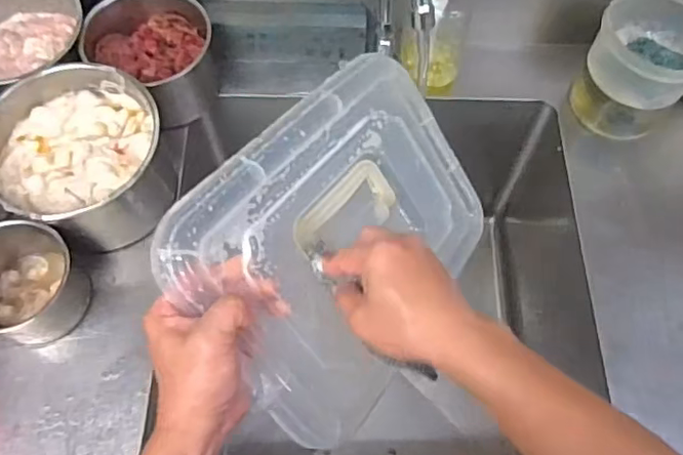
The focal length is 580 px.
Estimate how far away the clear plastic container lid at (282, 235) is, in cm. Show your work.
Endpoints: (165, 295), (415, 83)
Physical span ≈ 29.1 cm
Apparent span = sqrt((415 - 165)^2 + (295 - 83)^2) = 328 px
Depth = focal length * physical span / apparent span = 580 * 29.1 / 328 = 51.5 cm
